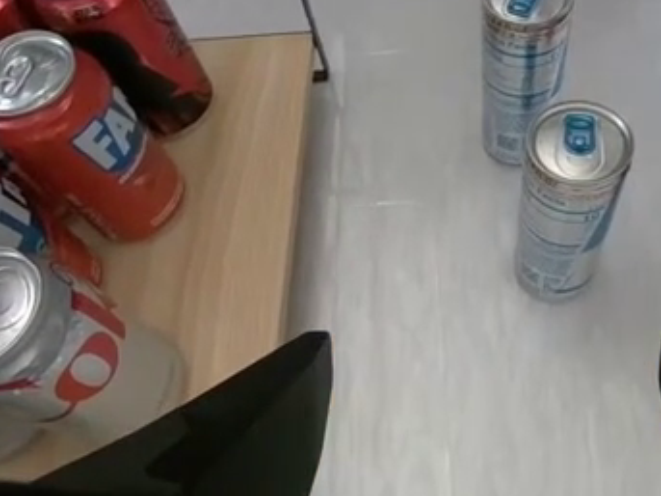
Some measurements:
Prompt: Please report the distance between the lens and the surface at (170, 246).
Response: 41.1 cm

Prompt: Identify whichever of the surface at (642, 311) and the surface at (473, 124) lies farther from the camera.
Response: The surface at (473, 124)

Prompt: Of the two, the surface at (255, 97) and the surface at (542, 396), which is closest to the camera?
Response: The surface at (542, 396)

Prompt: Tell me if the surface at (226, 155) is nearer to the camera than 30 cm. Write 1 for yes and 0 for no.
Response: 0

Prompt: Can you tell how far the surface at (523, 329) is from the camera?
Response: 38.1 cm

